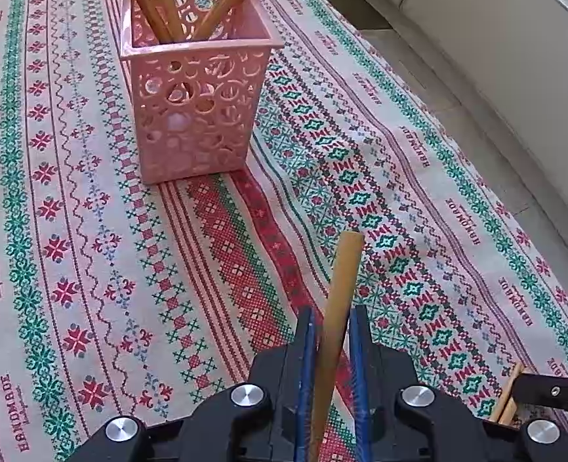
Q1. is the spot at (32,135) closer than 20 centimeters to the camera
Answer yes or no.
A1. No.

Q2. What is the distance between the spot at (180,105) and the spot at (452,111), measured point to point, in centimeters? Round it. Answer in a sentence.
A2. The straight-line distance between the spot at (180,105) and the spot at (452,111) is 81 centimeters.

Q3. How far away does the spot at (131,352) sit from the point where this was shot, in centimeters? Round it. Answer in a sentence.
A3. The distance from the camera to the spot at (131,352) is 19 centimeters.

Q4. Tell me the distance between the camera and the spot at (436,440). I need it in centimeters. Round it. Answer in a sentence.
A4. In camera coordinates, the spot at (436,440) has a depth of 6 centimeters.

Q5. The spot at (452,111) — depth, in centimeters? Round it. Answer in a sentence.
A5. Along the camera's viewing axis, the spot at (452,111) is 84 centimeters out.

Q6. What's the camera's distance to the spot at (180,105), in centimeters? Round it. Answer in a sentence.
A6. The camera sees the spot at (180,105) at a depth of 19 centimeters.

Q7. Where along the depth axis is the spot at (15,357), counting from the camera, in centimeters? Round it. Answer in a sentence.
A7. The camera sees the spot at (15,357) at a depth of 17 centimeters.

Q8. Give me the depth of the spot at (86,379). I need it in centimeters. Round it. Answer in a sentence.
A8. From where the picture was taken, the spot at (86,379) is about 18 centimeters away.

